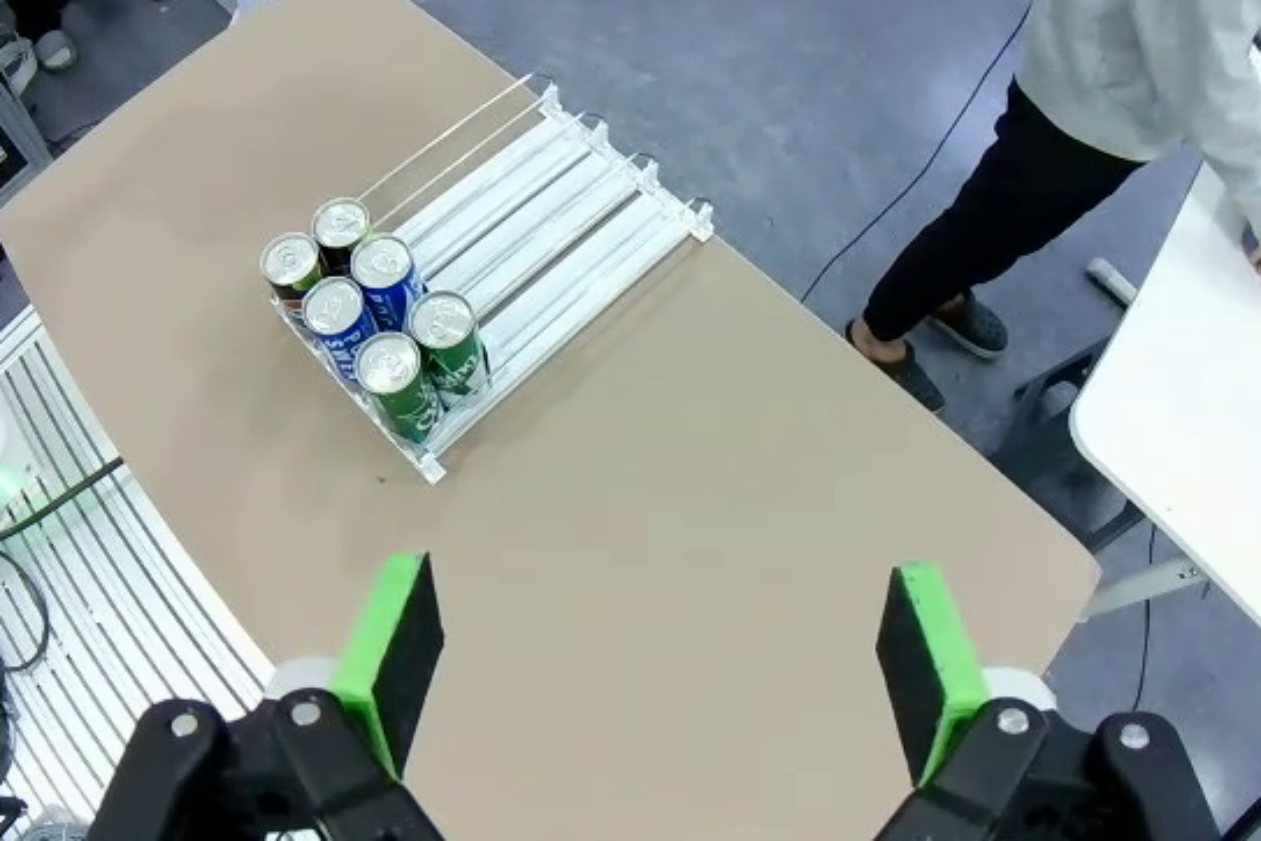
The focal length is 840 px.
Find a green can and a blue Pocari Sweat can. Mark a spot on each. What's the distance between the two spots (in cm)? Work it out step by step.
Green can: at (386, 365), depth ≈ 61.7 cm
Blue Pocari Sweat can: at (382, 266), depth ≈ 65.3 cm
Difference in the image plane ≈ 8.1 cm
Depth difference = 65.3 - 61.7 = 3.6 cm
Straight-line distance = √(difference in the image plane² + depth difference²) = √(8.1² + 3.6²) = 8.9 cm
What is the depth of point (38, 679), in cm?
71.4
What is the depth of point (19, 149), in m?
1.58
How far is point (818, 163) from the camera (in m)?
2.01
